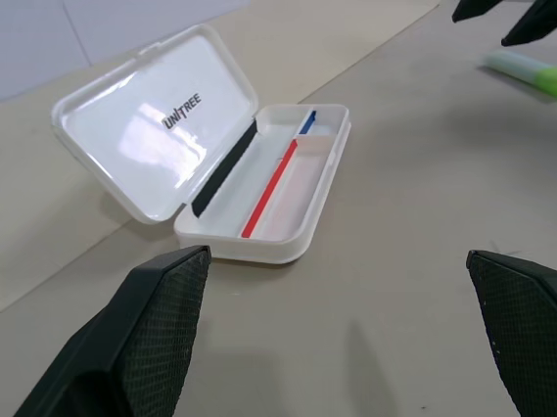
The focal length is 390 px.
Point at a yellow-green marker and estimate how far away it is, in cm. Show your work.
Location: (536, 73)
Edges: (529, 84), (536, 61)
Size in the image = sqrt((536 - 529)^2 + (84 - 61)^2) = 24 px
Physical size ≈ 2.6 cm
Distance = focal length * physical size / size in the image = 390 * 2.6 / 24 = 42.2 cm
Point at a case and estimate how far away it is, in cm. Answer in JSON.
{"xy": [148, 127], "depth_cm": 26.1}
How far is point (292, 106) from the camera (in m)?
0.374
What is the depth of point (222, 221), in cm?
27.0
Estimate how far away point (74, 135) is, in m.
0.214
